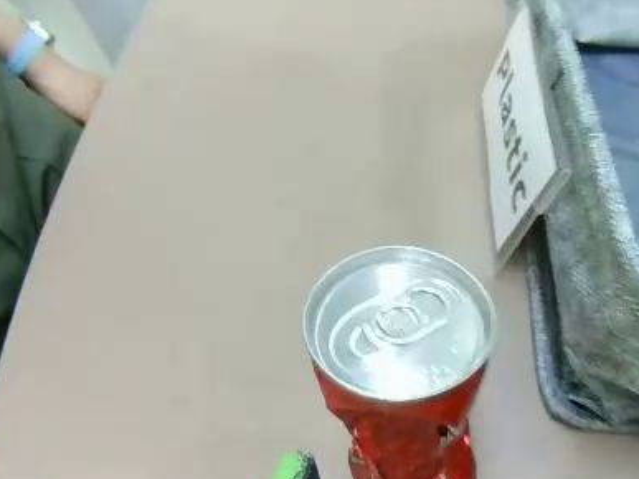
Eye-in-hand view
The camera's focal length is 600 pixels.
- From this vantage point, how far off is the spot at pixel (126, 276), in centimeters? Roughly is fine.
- ~34 cm
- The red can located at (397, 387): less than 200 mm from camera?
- yes
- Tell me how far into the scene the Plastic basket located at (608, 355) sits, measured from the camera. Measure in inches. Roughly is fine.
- ~8 in
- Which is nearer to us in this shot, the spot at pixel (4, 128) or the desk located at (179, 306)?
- the desk located at (179, 306)
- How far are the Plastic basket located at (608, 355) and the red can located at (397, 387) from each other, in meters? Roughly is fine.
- ~0.10 m
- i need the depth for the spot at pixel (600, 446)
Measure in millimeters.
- ~230 mm
